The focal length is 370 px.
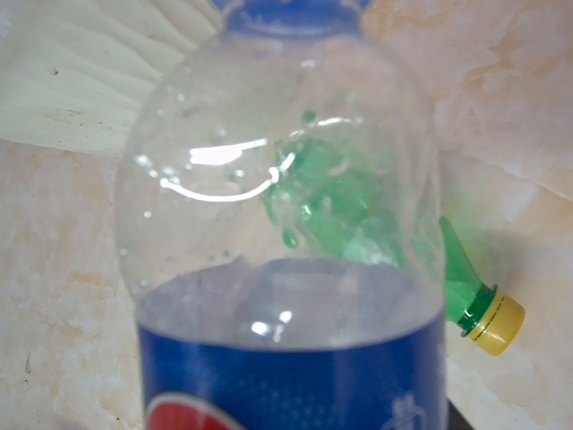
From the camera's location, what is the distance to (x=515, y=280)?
0.215 meters

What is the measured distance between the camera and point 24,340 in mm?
428

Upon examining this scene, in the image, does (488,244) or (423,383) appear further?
(488,244)

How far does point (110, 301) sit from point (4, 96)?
0.256 meters

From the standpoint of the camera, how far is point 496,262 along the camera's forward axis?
22.0 centimetres

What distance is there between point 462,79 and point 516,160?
0.061 metres

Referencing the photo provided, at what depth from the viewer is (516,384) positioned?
0.213 meters

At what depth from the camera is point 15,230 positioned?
0.451 m

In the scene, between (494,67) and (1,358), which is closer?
(494,67)

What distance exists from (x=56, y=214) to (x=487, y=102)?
43.2cm

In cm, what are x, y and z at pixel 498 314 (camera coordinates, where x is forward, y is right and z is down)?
(18.3, 10.9, 4.7)

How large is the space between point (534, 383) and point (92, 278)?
1.260ft

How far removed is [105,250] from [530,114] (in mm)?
380

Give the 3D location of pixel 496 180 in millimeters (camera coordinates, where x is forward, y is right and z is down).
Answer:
(222, 132, -20)

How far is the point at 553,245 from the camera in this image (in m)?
0.207

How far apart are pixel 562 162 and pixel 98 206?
1.312 feet

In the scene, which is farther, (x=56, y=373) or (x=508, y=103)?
(x=56, y=373)

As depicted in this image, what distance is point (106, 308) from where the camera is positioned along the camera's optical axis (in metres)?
0.373

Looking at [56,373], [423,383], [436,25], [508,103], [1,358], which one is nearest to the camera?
[423,383]

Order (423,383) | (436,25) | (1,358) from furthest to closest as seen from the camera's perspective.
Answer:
(1,358) > (436,25) > (423,383)

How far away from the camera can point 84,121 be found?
19.6 centimetres

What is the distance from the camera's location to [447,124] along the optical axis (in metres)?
0.238

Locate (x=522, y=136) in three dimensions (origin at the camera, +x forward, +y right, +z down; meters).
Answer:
(0.217, 0.146, -0.046)
